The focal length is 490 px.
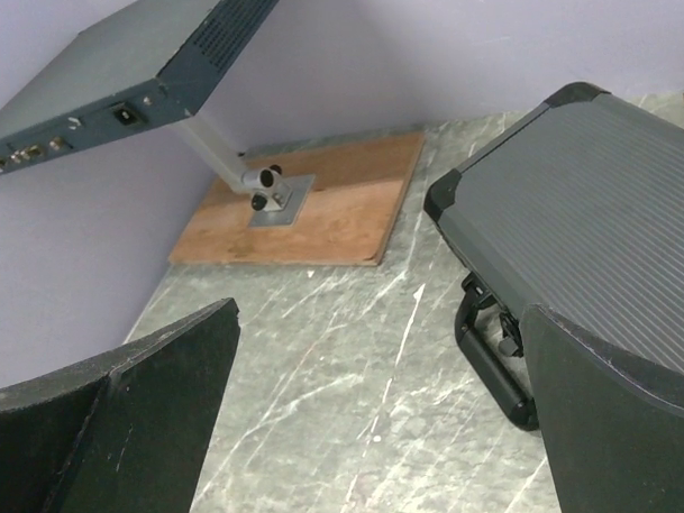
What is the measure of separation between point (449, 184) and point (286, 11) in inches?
14.68

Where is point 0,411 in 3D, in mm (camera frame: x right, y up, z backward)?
(-46, -21, -72)

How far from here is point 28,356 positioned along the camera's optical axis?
2.557ft

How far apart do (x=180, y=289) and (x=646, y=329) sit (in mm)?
700

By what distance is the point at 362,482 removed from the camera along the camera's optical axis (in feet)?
1.515

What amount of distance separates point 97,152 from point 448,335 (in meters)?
0.664

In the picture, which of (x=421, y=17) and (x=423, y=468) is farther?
(x=421, y=17)

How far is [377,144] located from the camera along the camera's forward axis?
0.736m

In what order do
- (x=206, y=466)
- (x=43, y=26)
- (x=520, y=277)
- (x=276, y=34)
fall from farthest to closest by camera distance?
(x=43, y=26) > (x=276, y=34) > (x=206, y=466) > (x=520, y=277)

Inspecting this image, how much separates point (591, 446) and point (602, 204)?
33.1 cm

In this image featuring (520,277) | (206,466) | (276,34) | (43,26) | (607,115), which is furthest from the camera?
(43,26)

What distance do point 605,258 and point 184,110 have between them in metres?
0.364

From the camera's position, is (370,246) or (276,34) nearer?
(370,246)

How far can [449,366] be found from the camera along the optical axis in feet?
1.567

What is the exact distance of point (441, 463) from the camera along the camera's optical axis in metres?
0.428

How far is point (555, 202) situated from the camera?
1.298ft

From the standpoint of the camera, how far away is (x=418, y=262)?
22.68 inches

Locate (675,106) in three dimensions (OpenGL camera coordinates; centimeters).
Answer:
(36.8, 16.6, -49.5)

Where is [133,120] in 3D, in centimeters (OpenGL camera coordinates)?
(-18.9, 12.5, -46.7)

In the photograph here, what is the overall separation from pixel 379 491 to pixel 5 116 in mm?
650

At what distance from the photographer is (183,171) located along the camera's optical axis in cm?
95.5

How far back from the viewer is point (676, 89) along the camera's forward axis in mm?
508

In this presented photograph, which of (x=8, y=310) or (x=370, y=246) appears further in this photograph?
(x=8, y=310)
